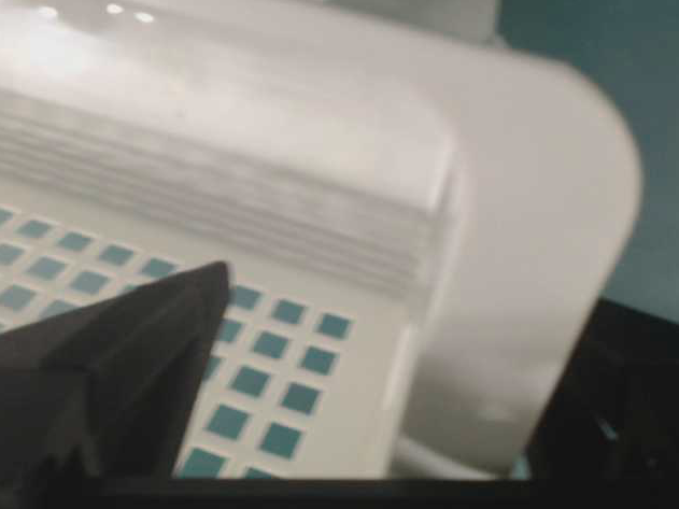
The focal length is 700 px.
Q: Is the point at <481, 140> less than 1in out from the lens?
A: no
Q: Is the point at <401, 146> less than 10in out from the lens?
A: yes
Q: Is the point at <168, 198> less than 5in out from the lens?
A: no
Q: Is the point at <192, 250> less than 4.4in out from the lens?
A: no
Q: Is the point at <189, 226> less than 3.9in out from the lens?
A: no
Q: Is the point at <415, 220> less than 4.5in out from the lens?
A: no
